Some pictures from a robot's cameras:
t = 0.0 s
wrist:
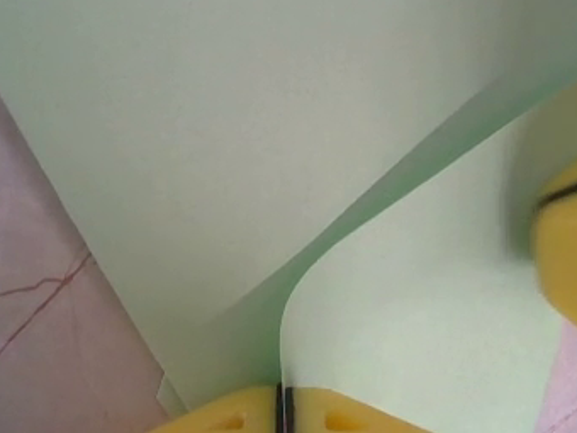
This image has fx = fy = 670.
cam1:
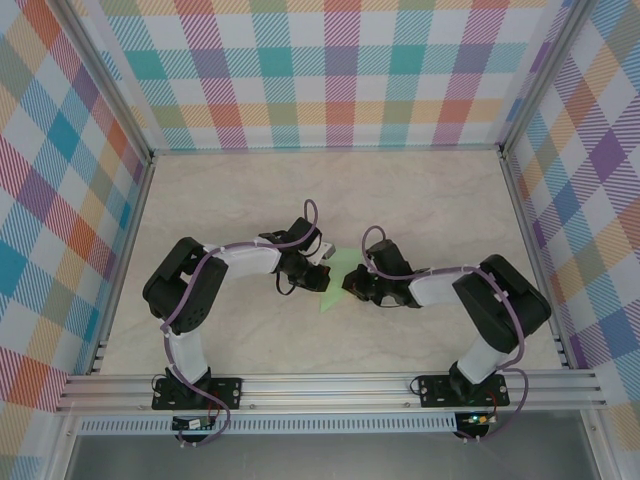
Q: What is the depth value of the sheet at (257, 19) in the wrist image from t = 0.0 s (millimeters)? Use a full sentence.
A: The sheet at (257, 19) in the wrist image from t = 0.0 s appears at a camera distance of 82 millimeters.
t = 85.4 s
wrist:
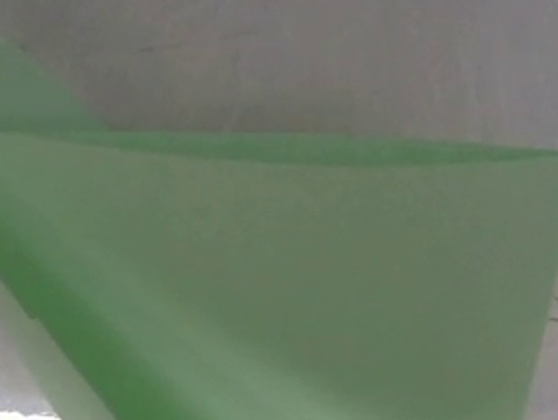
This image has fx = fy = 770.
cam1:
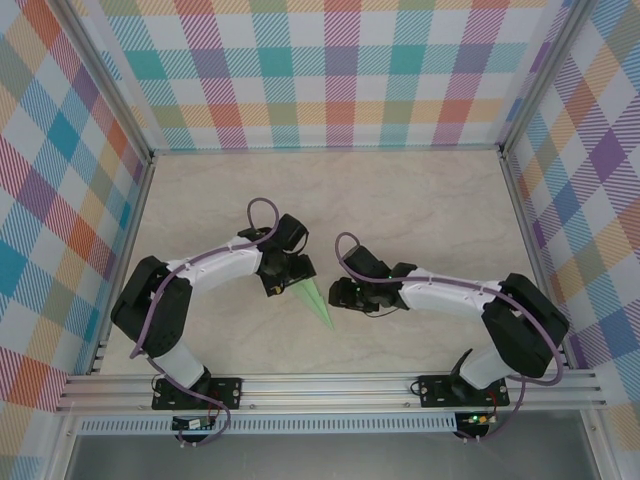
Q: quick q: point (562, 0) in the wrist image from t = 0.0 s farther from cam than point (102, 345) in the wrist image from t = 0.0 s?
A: yes
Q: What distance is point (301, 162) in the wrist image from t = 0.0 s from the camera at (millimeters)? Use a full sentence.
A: Point (301, 162) in the wrist image from t = 0.0 s is at a depth of 89 millimeters.
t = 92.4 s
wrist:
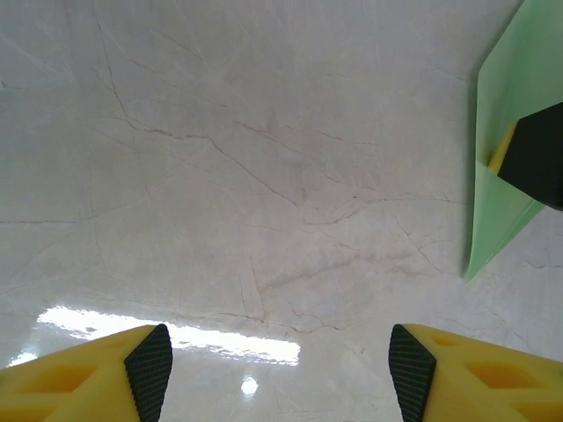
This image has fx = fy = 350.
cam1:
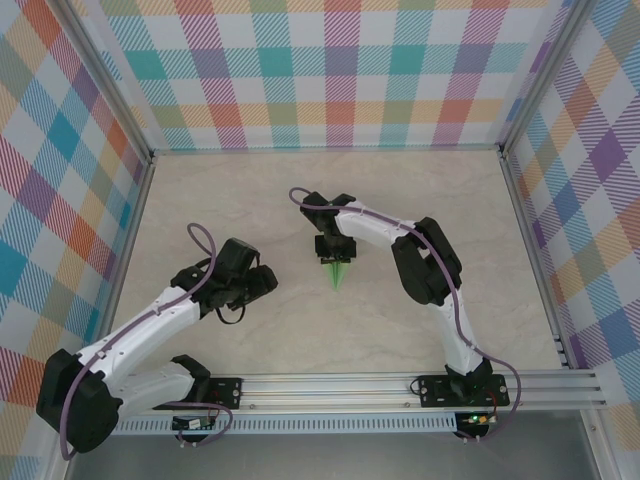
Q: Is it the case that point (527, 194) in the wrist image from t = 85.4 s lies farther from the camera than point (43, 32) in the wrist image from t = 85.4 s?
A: yes
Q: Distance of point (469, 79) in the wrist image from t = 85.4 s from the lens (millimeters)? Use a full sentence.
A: Point (469, 79) in the wrist image from t = 85.4 s has a depth from the camera of 123 millimeters.
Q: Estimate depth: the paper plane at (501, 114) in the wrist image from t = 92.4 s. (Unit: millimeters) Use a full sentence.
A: The camera is separated from the paper plane at (501, 114) in the wrist image from t = 92.4 s by 243 millimeters.
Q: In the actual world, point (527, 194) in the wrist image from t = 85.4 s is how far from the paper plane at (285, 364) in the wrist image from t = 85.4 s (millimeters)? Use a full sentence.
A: The segment joining point (527, 194) in the wrist image from t = 85.4 s and the paper plane at (285, 364) in the wrist image from t = 85.4 s has a length of 49 millimeters.
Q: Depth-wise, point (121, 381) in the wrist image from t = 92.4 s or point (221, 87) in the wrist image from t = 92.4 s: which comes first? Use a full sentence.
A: Of the two, point (121, 381) in the wrist image from t = 92.4 s and point (221, 87) in the wrist image from t = 92.4 s, the one nearest the camera is point (121, 381) in the wrist image from t = 92.4 s.
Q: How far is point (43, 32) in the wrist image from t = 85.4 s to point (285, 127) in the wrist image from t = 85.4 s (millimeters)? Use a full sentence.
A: In the real scene, point (43, 32) in the wrist image from t = 85.4 s and point (285, 127) in the wrist image from t = 85.4 s are separated by 36 millimeters, point to point.
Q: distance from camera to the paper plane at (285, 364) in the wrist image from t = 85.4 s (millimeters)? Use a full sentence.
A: The camera sees the paper plane at (285, 364) in the wrist image from t = 85.4 s at a depth of 117 millimeters.
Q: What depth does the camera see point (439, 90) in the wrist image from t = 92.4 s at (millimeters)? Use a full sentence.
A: Relative to the camera, point (439, 90) in the wrist image from t = 92.4 s sits at a depth of 219 millimeters.
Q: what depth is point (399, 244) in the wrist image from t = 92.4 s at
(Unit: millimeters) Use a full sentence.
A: Point (399, 244) in the wrist image from t = 92.4 s is at a depth of 223 millimeters.
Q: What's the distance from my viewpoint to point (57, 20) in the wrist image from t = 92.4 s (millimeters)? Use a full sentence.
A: The image puts point (57, 20) in the wrist image from t = 92.4 s at a depth of 139 millimeters.
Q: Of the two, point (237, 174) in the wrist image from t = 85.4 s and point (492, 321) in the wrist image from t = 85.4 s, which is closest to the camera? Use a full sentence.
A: Of point (237, 174) in the wrist image from t = 85.4 s and point (492, 321) in the wrist image from t = 85.4 s, the camera is closer to point (237, 174) in the wrist image from t = 85.4 s.
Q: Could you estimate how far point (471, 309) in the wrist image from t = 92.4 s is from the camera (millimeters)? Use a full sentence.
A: Measured from the camera, point (471, 309) in the wrist image from t = 92.4 s is 258 millimeters away.
